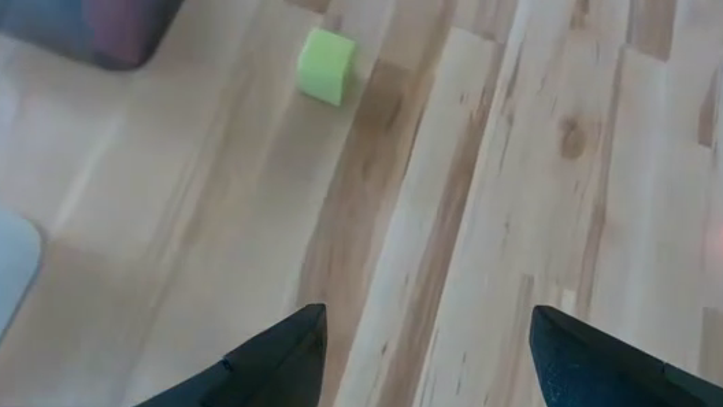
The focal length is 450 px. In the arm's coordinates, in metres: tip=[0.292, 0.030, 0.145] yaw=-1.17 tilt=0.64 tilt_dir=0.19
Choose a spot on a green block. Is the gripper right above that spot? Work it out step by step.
Green block: pixel (330, 50)
Spot straight below the gripper: (373, 355)
Error right in the picture ~ -0.032 m
Error up in the picture ~ 0.180 m
Picture right, in the arm's axes = (cos(yaw), sin(yaw)) = (cos(-1.17), sin(-1.17)) = (0.390, -0.921)
Picture up, in the arm's axes = (-sin(yaw), cos(yaw)) = (0.921, 0.390)
Move = error right * picture right + error up * picture up = -0.032 * (0.390, -0.921) + 0.180 * (0.921, 0.390) = (0.153, 0.100) m
Goal = tip + move = (0.292, 0.030) + (0.153, 0.100) = (0.445, 0.130) m
Distance to move = sqrt(0.153**2 + 0.100**2) = 0.183 m
Lined up (within 0.02 m)? 0.183 >= 0.02, so no
